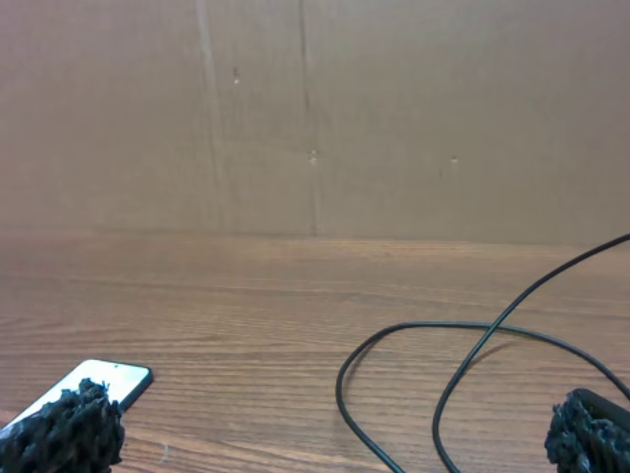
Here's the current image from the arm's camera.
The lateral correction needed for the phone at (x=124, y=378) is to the left.
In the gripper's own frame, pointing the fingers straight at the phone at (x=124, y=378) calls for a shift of 19.0 cm to the left and 18.8 cm down.
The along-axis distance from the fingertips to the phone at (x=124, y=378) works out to 22.4 cm.
